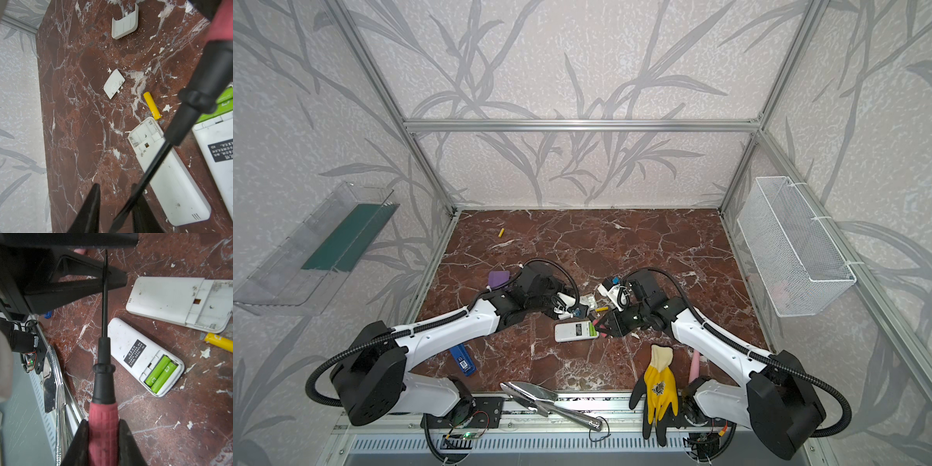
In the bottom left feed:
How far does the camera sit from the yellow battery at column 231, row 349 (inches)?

6.0 inches, roughly.

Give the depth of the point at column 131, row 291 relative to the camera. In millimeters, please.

219 millimeters.

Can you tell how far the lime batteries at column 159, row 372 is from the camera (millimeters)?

Maybe 181 millimeters.

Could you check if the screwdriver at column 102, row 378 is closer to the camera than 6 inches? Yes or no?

Yes

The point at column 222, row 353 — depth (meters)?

Its depth is about 0.161 meters.

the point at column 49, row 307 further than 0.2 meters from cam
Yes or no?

No

